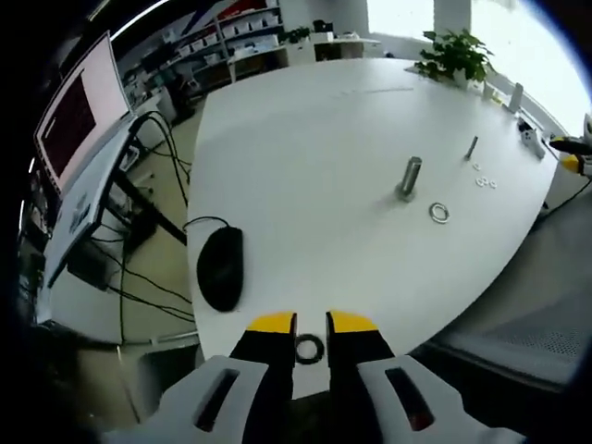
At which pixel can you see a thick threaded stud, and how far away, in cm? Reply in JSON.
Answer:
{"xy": [410, 178], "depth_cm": 22.1}

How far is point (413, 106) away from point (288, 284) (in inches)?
21.47

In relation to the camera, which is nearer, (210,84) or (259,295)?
(259,295)

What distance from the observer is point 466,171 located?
27.4cm

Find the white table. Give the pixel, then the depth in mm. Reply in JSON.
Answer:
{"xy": [305, 157], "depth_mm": 327}

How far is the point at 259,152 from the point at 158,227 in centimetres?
159.3

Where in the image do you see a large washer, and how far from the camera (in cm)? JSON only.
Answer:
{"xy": [438, 212], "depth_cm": 23.9}

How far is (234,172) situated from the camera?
0.333m

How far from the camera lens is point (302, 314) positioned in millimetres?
197

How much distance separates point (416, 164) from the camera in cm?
20.2

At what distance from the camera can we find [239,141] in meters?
0.390

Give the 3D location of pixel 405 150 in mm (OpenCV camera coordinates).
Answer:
(180, -141, 314)

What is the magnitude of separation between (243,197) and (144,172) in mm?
2843

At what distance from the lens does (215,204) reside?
0.296m

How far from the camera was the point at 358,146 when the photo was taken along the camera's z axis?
12.96 inches

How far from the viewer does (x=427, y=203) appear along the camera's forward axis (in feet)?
0.817

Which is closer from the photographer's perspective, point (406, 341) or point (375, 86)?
point (406, 341)

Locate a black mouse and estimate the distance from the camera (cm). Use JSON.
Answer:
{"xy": [220, 268], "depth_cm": 20.9}

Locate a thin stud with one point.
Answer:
[472,146]

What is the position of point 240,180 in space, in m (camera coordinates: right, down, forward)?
(-0.118, -0.078, 0.317)

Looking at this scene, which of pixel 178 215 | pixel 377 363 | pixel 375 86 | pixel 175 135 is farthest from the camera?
pixel 175 135

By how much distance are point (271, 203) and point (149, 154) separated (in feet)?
11.116
